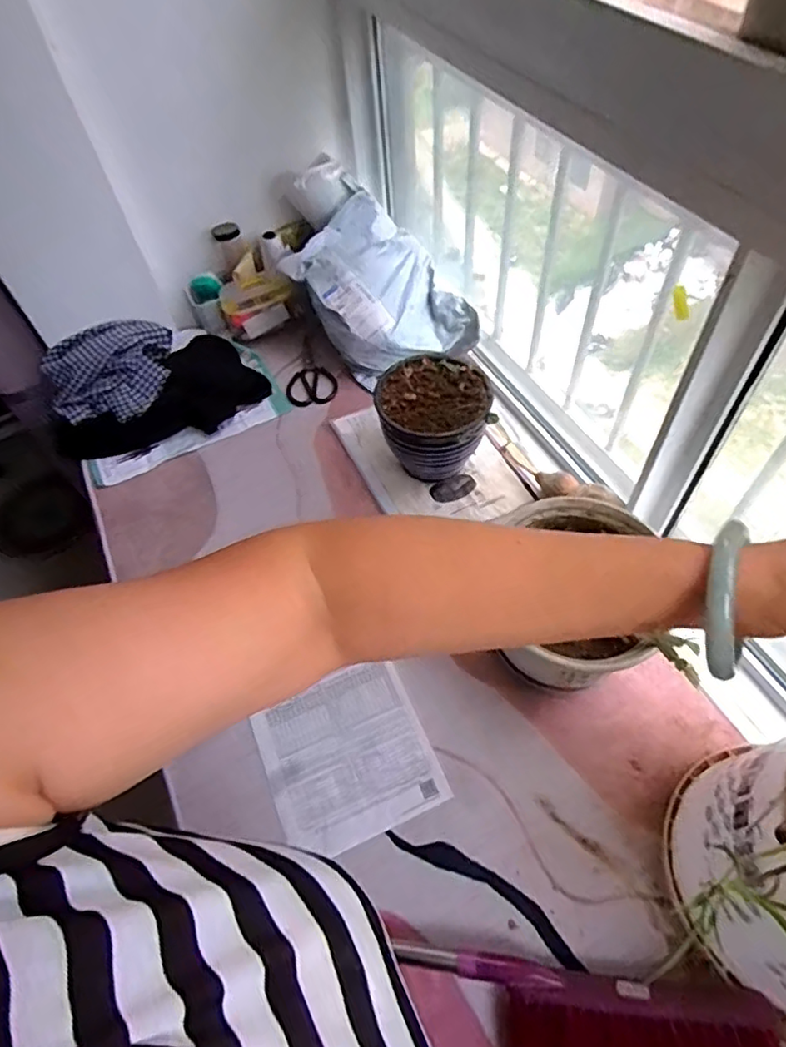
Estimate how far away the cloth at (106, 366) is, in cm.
112.4
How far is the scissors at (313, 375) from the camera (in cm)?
118.4
